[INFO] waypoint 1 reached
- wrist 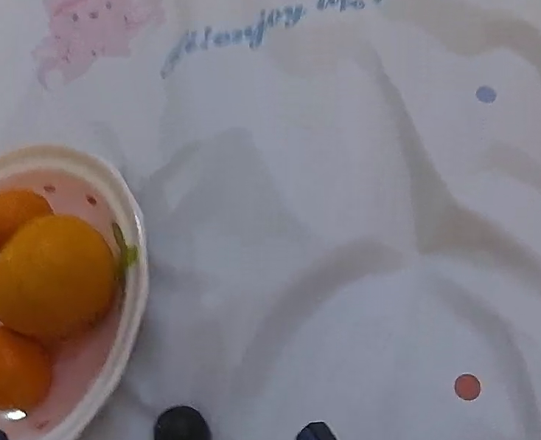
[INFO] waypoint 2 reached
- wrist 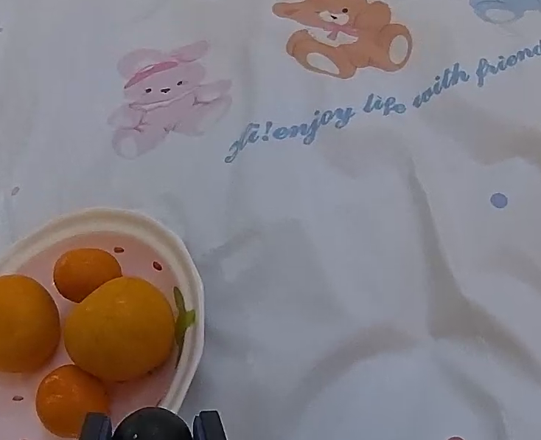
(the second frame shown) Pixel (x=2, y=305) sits 23.9 cm from the camera.
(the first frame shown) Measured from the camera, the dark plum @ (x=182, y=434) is 16.3 cm away.
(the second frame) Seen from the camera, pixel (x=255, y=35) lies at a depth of 38.1 cm.
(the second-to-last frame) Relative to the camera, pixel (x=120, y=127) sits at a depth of 25.3 cm.
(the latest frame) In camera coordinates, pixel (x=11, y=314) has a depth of 23.7 cm.
